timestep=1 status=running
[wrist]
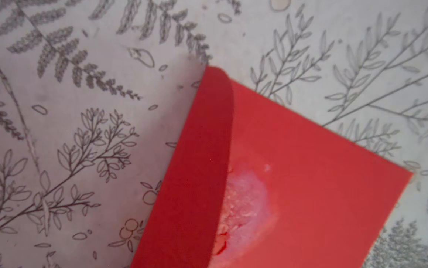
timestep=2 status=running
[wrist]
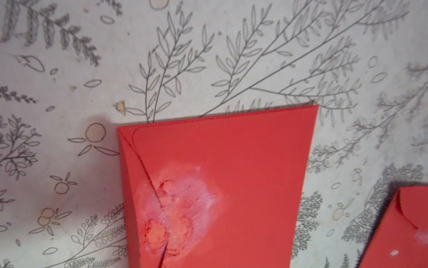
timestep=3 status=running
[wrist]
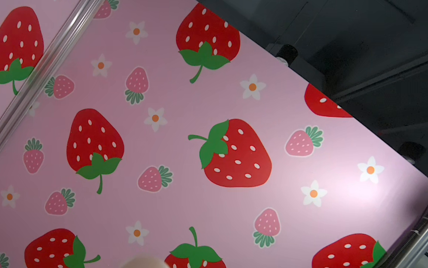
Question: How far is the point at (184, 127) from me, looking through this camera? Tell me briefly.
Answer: About 65.7cm.

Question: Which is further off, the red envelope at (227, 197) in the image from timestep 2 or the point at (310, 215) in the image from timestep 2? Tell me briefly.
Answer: The point at (310, 215) in the image from timestep 2.

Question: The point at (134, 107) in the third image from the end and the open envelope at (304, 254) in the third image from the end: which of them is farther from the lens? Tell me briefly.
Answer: I think the open envelope at (304, 254) in the third image from the end.

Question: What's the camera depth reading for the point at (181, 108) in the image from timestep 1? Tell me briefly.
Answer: Roughly 9.0cm from the viewpoint.

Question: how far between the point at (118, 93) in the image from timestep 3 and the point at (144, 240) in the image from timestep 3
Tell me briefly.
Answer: About 37.7cm.

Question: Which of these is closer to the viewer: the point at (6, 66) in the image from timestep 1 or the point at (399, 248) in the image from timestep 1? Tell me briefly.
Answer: Should be the point at (6, 66) in the image from timestep 1.

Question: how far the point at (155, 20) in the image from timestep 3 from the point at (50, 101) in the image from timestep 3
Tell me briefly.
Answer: That's roughly 35.9cm.

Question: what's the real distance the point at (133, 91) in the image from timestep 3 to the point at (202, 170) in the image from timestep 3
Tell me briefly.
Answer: Best guess: 27.2cm.

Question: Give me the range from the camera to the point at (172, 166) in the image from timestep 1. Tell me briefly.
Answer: Estimated at 8.9cm.

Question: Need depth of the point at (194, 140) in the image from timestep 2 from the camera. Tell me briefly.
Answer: I'd say 11.8cm.

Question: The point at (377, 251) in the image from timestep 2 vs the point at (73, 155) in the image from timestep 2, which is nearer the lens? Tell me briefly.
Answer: It's the point at (73, 155) in the image from timestep 2.

